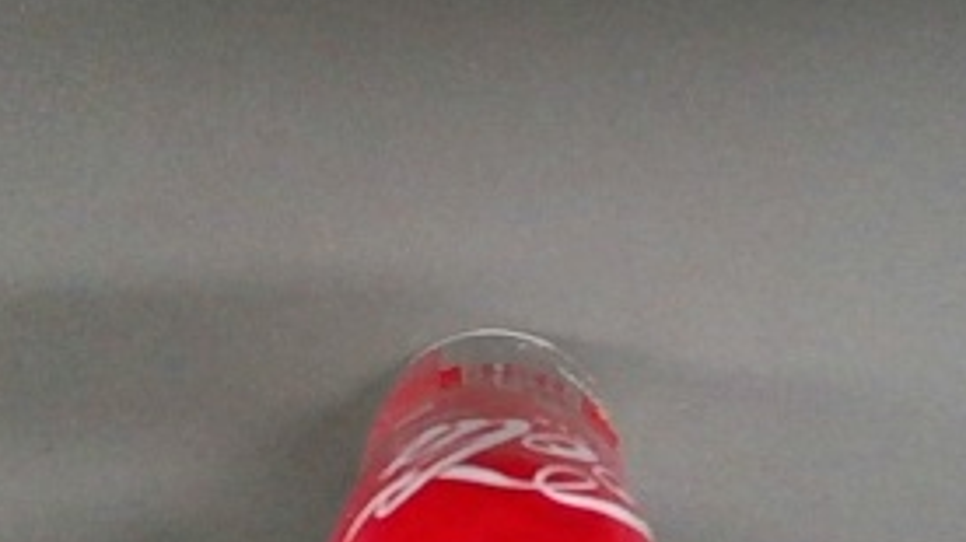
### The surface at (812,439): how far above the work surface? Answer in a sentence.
Its height is 0.0 cm.

